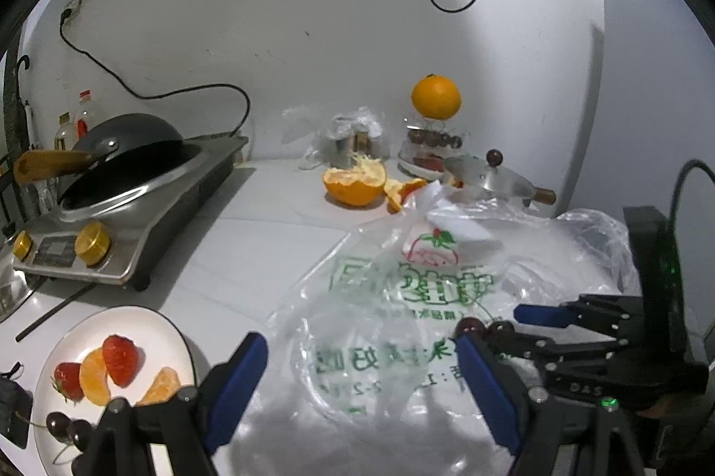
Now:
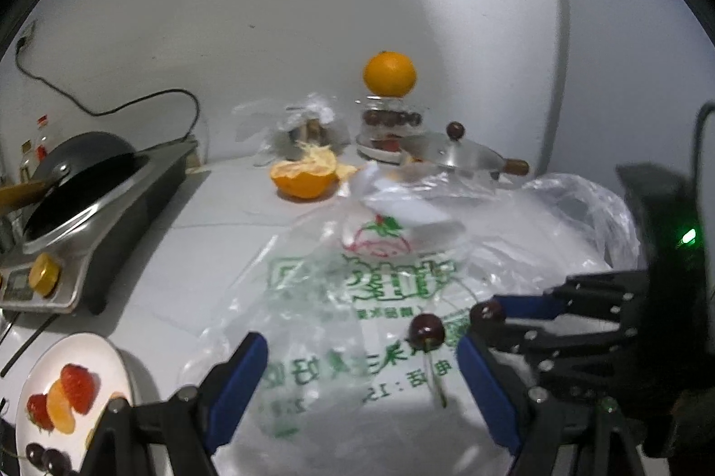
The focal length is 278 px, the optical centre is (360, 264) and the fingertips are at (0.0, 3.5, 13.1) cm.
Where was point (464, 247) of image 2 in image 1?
[501, 264]
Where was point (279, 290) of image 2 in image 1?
[349, 286]
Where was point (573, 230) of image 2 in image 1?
[594, 258]
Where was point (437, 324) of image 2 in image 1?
[479, 326]
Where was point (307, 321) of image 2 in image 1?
[368, 316]
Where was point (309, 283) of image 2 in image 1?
[371, 283]
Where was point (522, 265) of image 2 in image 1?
[548, 285]
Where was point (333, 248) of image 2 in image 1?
[395, 253]
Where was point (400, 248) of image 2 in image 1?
[448, 259]
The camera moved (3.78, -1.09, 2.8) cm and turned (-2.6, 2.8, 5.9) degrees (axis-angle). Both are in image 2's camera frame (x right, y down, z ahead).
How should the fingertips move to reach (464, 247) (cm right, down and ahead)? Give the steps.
In image 1: (501, 264)
Lens distortion: too large to triangulate
Estimated depth ≈ 24.7 cm
Right of the camera ≈ 9.8 cm
Down from the camera ≈ -1.6 cm
From the fingertips = (right, down, depth) - fingertips = (9.8, -1.6, 24.7) - (0.0, 3.5, 13.1) = (9.8, -5.1, 11.6) cm
Would closing now pinch that exact spot? no
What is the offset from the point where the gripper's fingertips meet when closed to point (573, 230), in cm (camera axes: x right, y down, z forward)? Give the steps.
In image 1: (594, 258)
Lens distortion: too large to triangulate
Estimated depth ≈ 18.1 cm
Right of the camera ≈ 17.9 cm
Down from the camera ≈ -2.8 cm
From the fingertips = (right, down, depth) - fingertips = (17.9, -2.8, 18.1) - (0.0, 3.5, 13.1) = (17.9, -6.3, 5.0) cm
Would closing now pinch that exact spot? no
